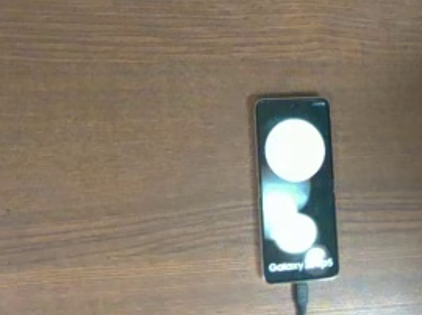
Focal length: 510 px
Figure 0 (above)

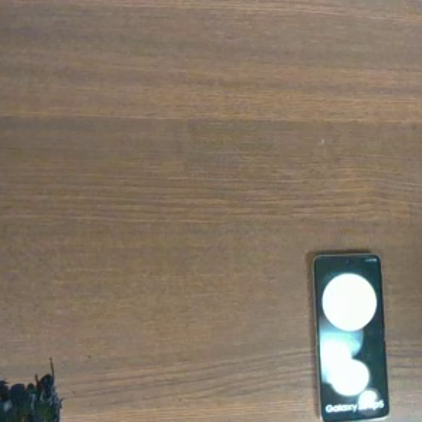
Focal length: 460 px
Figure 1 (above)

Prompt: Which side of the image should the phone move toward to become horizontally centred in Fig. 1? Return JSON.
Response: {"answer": "left"}

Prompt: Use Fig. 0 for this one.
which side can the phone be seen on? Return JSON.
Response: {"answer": "right"}

